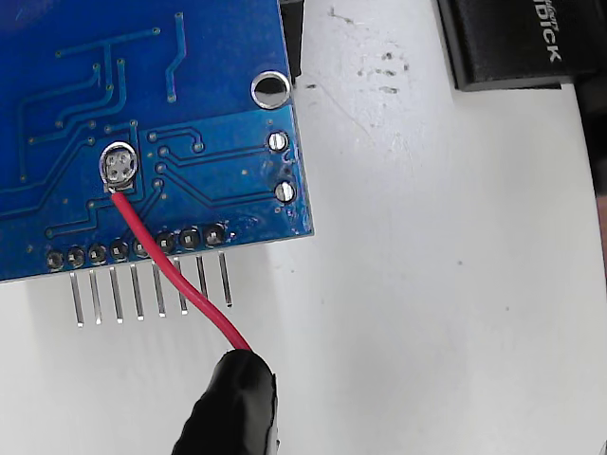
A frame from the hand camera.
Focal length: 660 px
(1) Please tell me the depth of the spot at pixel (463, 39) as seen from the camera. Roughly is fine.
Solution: Approx. 21 cm
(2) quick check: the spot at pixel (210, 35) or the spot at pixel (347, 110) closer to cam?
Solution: The spot at pixel (210, 35)
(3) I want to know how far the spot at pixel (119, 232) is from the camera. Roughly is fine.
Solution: Approx. 13 cm
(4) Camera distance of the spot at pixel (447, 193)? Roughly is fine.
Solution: Approx. 22 cm
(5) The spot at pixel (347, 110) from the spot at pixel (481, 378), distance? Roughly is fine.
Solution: Approx. 10 cm
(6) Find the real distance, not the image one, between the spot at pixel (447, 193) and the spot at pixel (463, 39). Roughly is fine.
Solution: Approx. 5 cm
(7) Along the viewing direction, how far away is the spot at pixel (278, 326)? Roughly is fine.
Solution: Approx. 22 cm
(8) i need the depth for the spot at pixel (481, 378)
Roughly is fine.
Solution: Approx. 22 cm
